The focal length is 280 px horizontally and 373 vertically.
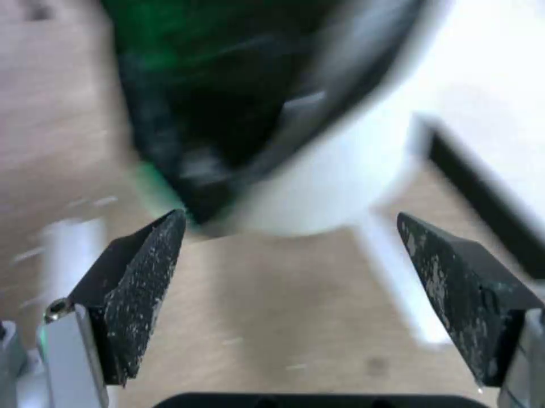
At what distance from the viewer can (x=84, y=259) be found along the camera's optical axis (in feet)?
1.105

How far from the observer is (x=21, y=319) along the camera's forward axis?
0.295m

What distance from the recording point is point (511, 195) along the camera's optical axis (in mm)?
414

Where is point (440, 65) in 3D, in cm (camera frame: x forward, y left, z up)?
(49.0, -30.0, 18.8)

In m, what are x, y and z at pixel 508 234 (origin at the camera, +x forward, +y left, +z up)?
(0.417, -0.359, -0.034)

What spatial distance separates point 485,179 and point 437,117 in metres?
0.114

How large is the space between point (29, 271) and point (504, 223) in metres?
0.650

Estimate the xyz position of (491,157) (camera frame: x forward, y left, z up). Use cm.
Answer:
(43.4, -34.8, 5.6)

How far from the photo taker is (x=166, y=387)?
0.293 m

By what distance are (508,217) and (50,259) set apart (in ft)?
2.083

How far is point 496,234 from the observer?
43.1 cm

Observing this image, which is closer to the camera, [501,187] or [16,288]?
[16,288]

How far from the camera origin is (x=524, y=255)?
40.2 centimetres

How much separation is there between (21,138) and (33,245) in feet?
0.588

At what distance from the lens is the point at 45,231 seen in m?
0.351

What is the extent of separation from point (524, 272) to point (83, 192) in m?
0.645

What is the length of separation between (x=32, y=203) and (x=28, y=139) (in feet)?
0.371

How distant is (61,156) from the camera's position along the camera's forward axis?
42.1cm

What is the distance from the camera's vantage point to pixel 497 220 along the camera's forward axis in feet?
1.408
